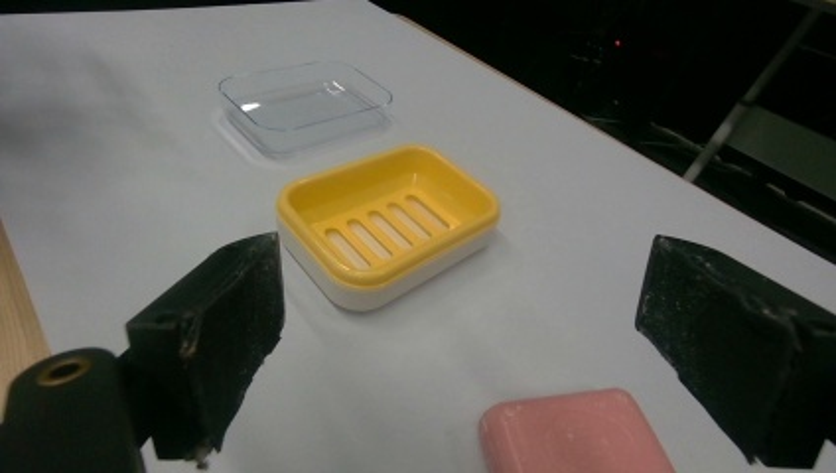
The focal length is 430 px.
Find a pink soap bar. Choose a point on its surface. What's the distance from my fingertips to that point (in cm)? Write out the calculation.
Where the fingertips would meet: at (451, 261), depth ≈ 11.2 cm
Pink soap bar: at (582, 432), depth ≈ 18.8 cm
Forward = object depth - fingertip depth = 18.8 - 11.2 = 7.6 cm
Right of the fingertips ≈ 6.4 cm
Down from the fingertips ≈ 8.0 cm
Total distance = sqrt(forward^2 + right^2 + down^2) = sqrt(7.6^2 + 6.4^2 + 8.0^2) = 12.8 cm
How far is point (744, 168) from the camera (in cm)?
160.6
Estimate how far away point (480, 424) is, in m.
0.211
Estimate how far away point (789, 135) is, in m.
1.380
